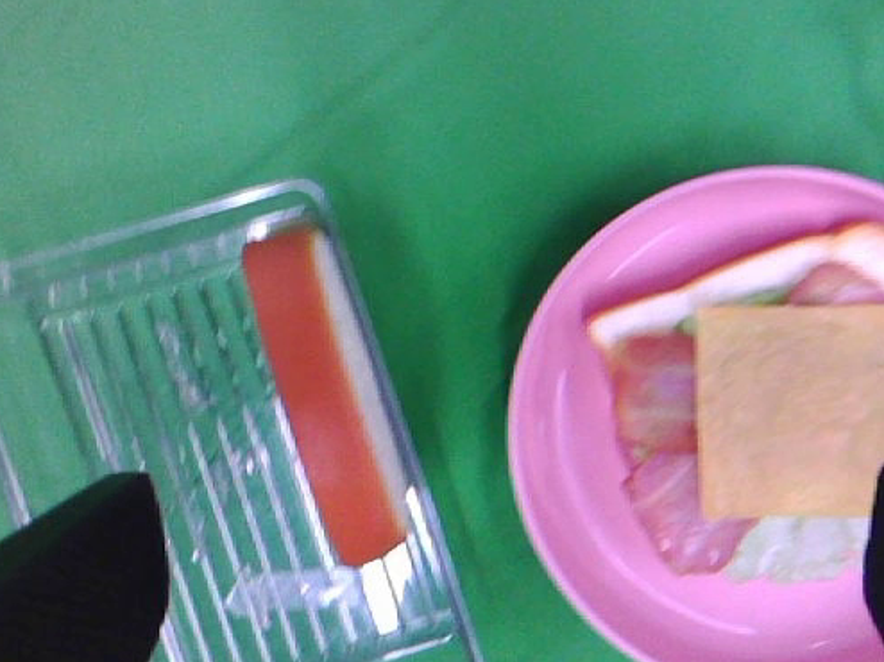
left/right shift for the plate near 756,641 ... Right 9.7 centimeters.
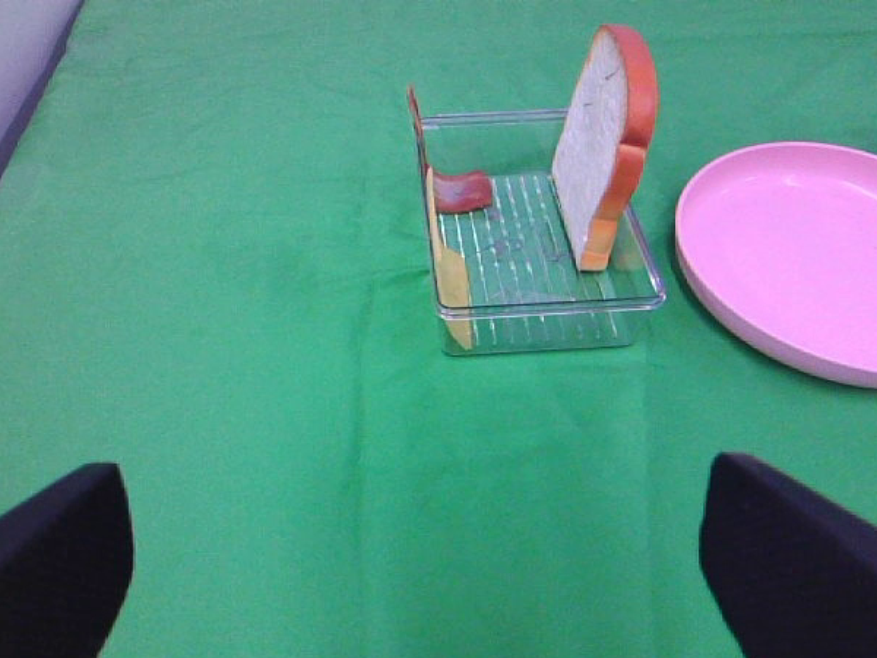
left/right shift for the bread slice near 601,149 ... Right 11.9 centimeters.
